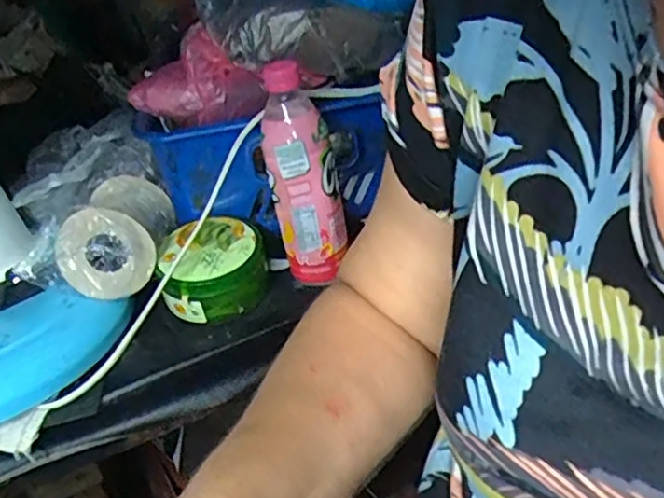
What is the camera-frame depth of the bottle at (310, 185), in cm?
57.4
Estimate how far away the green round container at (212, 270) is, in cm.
60.8
